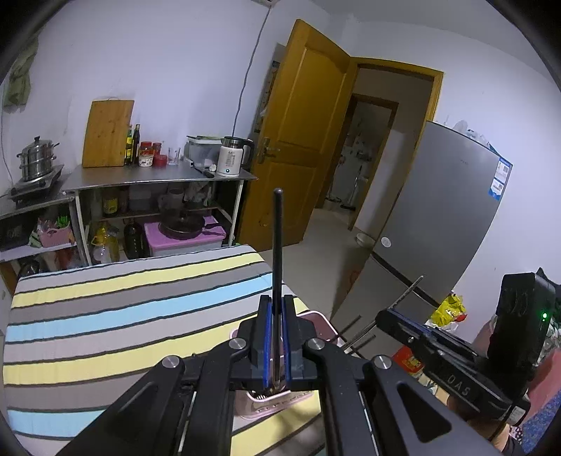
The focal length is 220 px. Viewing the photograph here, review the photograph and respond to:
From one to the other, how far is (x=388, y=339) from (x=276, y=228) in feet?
4.23

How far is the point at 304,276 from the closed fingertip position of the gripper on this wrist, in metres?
1.74

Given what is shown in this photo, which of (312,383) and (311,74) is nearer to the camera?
(312,383)

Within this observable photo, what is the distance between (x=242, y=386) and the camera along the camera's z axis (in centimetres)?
6.8

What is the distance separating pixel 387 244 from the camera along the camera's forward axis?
102.3cm

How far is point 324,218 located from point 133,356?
3.11 m

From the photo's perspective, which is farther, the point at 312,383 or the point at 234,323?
the point at 234,323

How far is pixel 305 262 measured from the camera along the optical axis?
2034mm

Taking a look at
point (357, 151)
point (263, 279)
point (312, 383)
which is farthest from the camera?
point (357, 151)

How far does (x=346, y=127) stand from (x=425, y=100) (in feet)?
4.62

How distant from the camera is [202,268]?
543 mm

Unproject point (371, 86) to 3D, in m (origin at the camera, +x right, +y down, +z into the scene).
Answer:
(1.365, -2.315, 2.275)

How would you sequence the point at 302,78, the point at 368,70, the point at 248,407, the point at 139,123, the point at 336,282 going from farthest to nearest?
the point at 368,70 → the point at 336,282 → the point at 302,78 → the point at 139,123 → the point at 248,407

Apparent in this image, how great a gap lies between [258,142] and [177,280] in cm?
117.1

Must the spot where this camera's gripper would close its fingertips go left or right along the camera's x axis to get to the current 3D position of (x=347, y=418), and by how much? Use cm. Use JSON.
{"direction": "right", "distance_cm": 2.0}

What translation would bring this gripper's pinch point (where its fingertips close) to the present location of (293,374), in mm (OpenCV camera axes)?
(6, 12, -63)

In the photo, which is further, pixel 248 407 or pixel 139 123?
pixel 139 123

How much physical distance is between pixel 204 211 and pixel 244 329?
1549mm

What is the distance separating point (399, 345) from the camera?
3.297 feet

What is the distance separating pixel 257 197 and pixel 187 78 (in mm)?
1060

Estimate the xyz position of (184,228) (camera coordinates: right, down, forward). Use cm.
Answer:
(-58.7, -10.5, 125.9)

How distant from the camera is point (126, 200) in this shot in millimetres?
1160

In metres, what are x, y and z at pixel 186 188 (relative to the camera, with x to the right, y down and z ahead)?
(-0.664, -0.407, 1.421)

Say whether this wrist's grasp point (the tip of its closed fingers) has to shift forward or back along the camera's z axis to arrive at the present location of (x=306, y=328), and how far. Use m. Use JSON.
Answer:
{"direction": "back", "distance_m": 0.038}

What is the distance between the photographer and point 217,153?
4.283 feet

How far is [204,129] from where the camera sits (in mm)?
1365

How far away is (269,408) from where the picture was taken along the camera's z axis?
0.27 meters
